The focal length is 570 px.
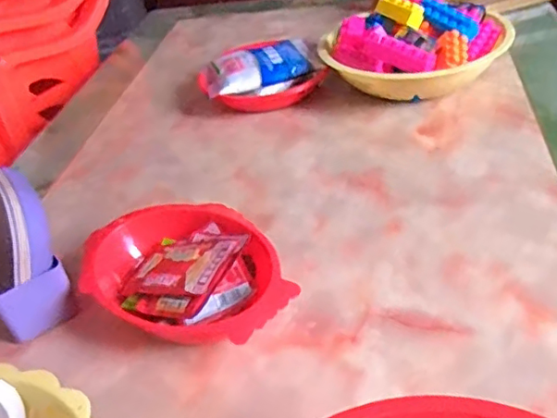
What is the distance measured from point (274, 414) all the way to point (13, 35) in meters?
1.036

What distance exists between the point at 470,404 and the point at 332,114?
1.681 ft

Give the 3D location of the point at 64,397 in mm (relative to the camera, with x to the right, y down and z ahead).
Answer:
(-143, 126, 382)

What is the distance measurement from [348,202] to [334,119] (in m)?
0.179

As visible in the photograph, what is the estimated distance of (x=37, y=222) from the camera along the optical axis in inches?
19.80

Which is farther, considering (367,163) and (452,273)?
(367,163)

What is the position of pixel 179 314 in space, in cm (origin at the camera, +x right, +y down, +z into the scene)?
(-8.2, 8.8, 47.4)

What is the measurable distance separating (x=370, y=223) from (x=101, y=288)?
0.268 meters

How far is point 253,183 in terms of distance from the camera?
67.7cm

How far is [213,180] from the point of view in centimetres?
69.6

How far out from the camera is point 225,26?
114.5 cm

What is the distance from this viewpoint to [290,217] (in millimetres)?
607

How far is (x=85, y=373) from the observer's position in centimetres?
48.4

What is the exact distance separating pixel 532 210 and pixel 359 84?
0.963 feet

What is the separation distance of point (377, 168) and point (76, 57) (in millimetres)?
904

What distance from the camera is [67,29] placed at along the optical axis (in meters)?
1.268

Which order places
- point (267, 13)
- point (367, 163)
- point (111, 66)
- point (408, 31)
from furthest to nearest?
point (267, 13), point (111, 66), point (408, 31), point (367, 163)

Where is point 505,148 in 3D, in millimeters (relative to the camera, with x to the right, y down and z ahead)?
(257, -69, 648)

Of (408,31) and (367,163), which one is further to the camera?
(408,31)

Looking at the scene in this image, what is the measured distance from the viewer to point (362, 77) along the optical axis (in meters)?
0.740

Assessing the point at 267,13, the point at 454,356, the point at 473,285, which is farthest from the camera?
the point at 267,13

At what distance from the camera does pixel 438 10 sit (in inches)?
29.81

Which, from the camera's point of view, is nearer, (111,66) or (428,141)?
(428,141)
